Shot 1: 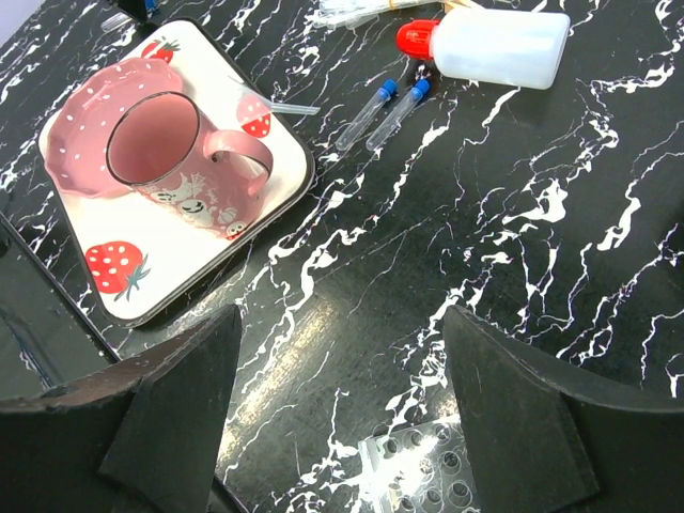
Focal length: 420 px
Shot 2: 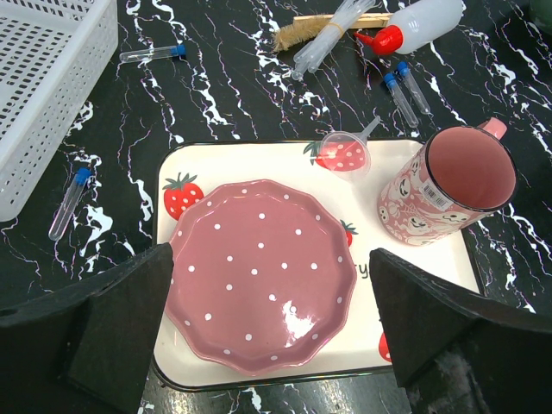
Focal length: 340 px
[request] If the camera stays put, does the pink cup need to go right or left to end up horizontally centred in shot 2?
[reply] Left.
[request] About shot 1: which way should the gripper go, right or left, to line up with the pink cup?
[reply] Left.
